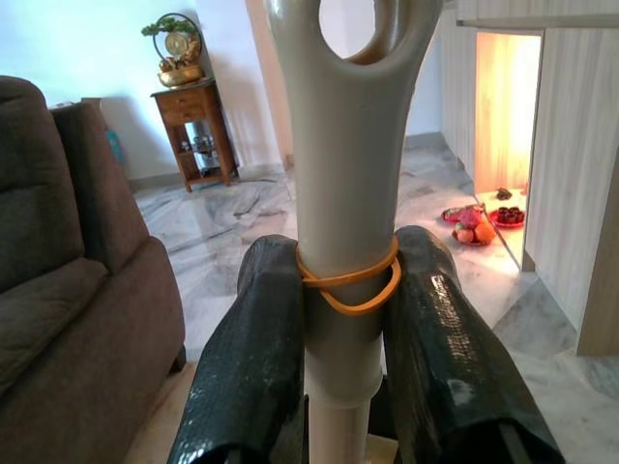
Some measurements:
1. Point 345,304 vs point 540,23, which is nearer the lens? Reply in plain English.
Point 345,304.
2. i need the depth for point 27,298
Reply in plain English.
Depth: 793 millimetres.
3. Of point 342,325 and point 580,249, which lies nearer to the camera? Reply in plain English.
Should be point 342,325.
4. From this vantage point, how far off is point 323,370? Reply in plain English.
Point 323,370 sits about 94 millimetres away.
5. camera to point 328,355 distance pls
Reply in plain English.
I'd say 90 millimetres.
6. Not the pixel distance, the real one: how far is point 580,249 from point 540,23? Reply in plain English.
approx 646 millimetres
